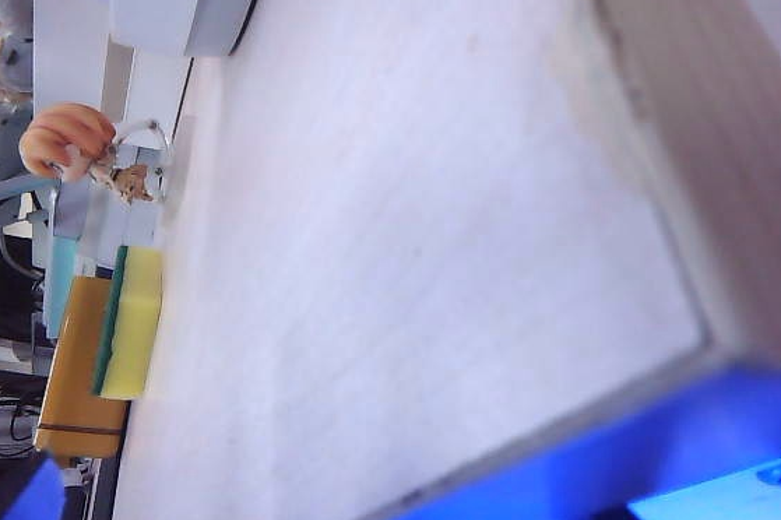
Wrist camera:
sideways offset of the sponge at 136,292 from fingertips:
left 14cm
the sponge at 136,292 along-axis distance ahead of gripper:
26cm
